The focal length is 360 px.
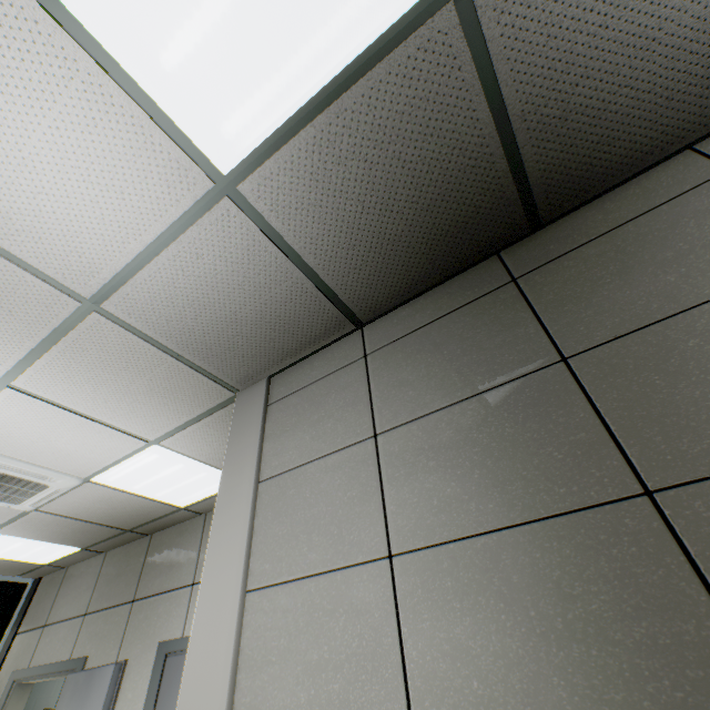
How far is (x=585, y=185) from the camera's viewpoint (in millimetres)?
1533

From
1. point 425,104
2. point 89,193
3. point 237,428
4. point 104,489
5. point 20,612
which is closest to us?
point 425,104

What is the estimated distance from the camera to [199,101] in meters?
1.22

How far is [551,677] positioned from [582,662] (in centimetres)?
9

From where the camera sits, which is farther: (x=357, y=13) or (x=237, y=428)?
(x=237, y=428)

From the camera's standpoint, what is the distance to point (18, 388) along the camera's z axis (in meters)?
2.26

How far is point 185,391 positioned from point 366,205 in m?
1.70

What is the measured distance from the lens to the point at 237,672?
137cm

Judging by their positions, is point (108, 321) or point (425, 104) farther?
point (108, 321)

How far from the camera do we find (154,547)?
4.18 m

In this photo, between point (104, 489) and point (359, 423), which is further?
point (104, 489)

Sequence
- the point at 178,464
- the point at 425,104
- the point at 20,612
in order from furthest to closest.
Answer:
1. the point at 20,612
2. the point at 178,464
3. the point at 425,104

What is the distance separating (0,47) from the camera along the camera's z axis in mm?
1087

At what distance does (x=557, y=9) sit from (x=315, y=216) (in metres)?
1.04

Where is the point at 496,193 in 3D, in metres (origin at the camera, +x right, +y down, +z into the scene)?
(0.61, -0.70, 1.53)

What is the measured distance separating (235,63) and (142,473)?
3.23 meters

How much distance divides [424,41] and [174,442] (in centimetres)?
292

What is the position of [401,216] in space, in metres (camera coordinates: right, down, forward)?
(0.20, -0.61, 1.58)

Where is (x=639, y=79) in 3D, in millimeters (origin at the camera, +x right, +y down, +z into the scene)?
(1012, -981, 1263)

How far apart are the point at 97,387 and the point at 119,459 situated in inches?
41.0

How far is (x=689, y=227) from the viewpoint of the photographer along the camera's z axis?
129 cm

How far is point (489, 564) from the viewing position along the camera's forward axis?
42.7 inches

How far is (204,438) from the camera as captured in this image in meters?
2.83
